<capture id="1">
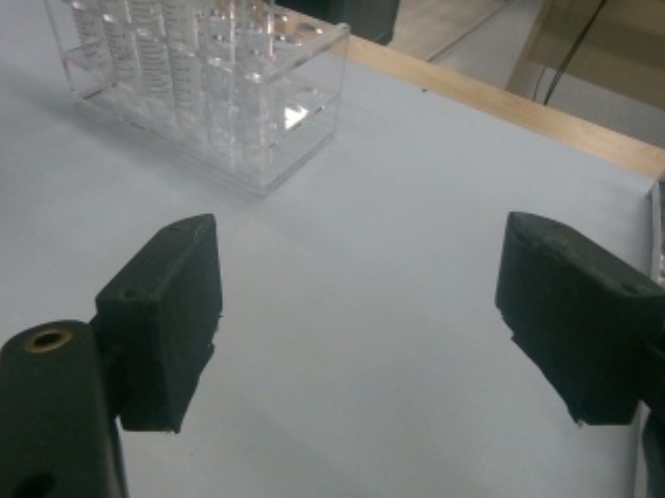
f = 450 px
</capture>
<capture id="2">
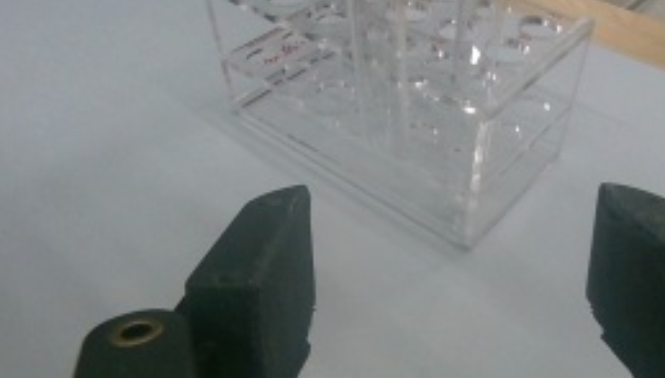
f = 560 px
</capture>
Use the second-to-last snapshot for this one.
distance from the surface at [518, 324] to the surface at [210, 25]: 8.4 inches
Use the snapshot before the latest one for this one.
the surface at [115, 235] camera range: 8.7 inches
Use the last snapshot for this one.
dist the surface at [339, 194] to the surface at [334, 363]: 3.5 inches
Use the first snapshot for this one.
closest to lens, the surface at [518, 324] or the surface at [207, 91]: the surface at [518, 324]
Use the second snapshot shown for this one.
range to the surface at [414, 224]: 9.7 inches
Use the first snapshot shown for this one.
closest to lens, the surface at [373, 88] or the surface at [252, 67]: the surface at [252, 67]
